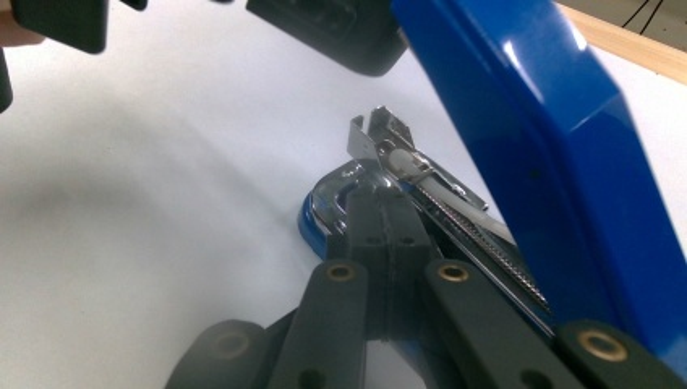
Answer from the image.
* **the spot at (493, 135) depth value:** 0.07 m
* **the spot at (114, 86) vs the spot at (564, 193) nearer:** the spot at (564, 193)
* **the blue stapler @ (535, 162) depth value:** 0.06 m
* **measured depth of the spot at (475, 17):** 0.06 m
